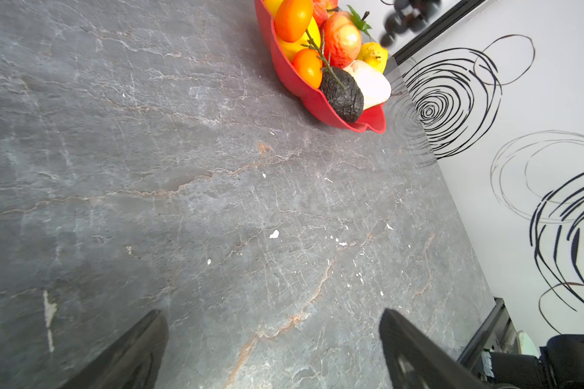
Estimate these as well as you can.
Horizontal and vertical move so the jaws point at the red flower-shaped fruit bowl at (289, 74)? 0.7 inches right and 3.0 inches up
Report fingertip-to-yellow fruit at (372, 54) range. 14.3 inches
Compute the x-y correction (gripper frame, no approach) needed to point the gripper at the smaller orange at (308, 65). 1.5 inches right and 3.3 inches up
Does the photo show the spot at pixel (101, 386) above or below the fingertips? below
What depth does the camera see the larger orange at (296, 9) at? 8.8 inches
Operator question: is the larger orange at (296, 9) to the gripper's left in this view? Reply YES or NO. NO
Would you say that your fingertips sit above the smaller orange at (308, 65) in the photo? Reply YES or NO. NO
